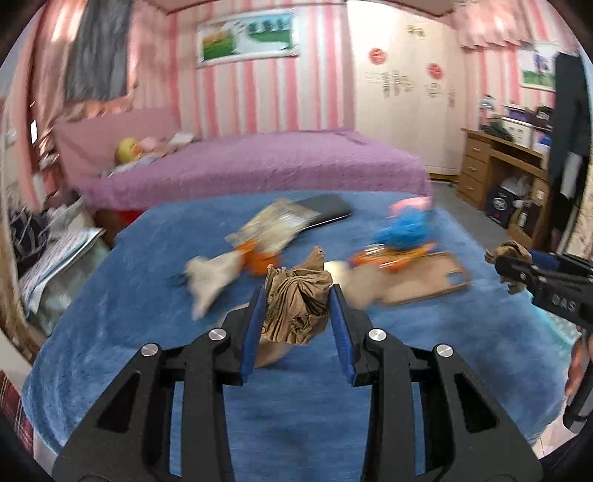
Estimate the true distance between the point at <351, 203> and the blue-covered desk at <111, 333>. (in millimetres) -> around 478 millimetres
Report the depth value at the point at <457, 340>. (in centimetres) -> around 18.4 centimetres
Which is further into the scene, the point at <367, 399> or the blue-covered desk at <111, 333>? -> the blue-covered desk at <111, 333>
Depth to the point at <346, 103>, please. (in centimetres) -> around 238.3 centimetres
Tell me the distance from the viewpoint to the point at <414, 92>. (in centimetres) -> around 192.8 centimetres
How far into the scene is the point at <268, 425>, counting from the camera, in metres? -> around 0.135 metres
